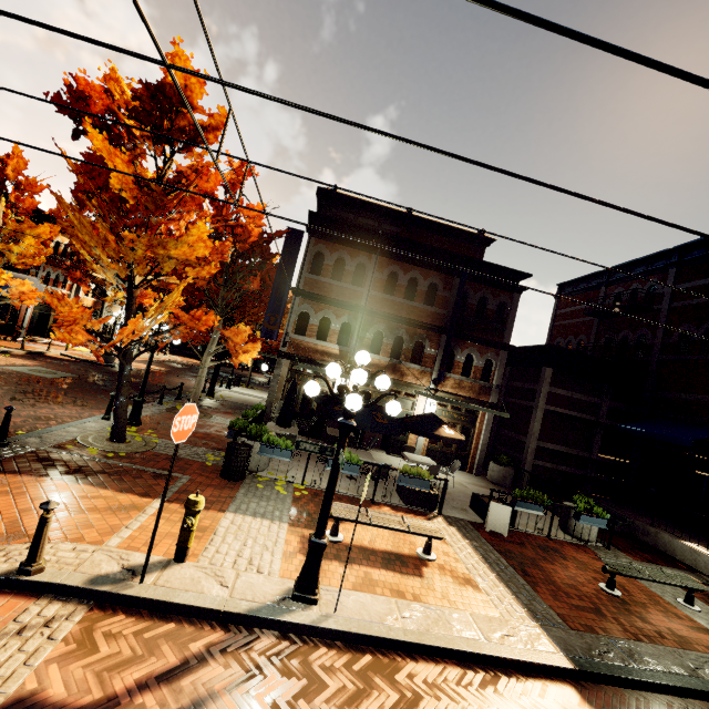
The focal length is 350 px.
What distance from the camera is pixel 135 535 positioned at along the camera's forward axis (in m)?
5.70

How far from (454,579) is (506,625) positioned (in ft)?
3.91

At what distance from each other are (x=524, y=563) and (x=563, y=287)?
2126 centimetres

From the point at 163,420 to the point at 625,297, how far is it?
22921mm

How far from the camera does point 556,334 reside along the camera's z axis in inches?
935

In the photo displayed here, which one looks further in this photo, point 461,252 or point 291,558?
point 461,252

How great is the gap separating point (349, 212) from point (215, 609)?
73.6ft

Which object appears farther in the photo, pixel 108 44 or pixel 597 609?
pixel 597 609

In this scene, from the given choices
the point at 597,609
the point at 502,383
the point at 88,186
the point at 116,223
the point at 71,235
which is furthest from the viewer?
the point at 502,383

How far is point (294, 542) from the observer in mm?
6668

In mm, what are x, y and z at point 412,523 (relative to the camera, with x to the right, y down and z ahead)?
(1231, 3576, 7504)

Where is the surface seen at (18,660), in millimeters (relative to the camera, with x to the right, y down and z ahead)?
(-3264, 2974, 3441)

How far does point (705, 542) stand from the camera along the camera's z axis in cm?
1224

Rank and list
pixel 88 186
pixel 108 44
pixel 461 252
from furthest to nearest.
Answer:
1. pixel 461 252
2. pixel 88 186
3. pixel 108 44

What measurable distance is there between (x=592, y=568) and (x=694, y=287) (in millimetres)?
13793

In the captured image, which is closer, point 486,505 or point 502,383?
point 486,505

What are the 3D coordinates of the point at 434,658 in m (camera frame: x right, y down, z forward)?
(1.09, 4.11, 4.79)

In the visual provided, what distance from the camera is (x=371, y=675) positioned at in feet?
14.0

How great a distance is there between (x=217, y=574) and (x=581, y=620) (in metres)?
6.40

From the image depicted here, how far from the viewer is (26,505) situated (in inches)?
229

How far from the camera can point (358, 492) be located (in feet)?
33.6

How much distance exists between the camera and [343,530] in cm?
769

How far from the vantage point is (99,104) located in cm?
793
